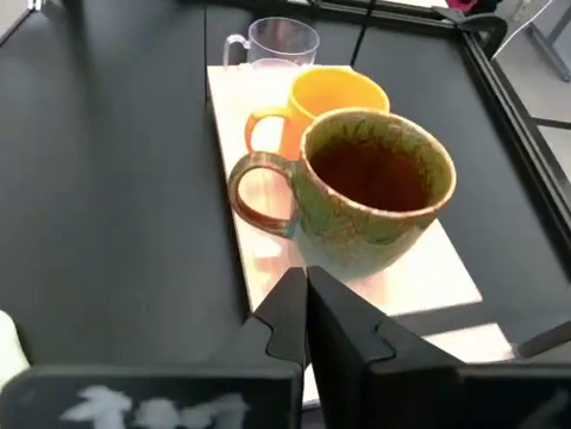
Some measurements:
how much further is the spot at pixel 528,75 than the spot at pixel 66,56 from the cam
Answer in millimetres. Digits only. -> 1900
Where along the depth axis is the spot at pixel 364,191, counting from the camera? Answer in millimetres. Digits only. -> 299
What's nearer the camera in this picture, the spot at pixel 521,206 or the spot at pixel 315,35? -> spot at pixel 315,35
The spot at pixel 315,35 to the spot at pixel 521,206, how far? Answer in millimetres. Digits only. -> 318
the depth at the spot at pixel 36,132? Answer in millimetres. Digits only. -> 422
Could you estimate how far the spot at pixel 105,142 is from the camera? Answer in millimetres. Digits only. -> 429
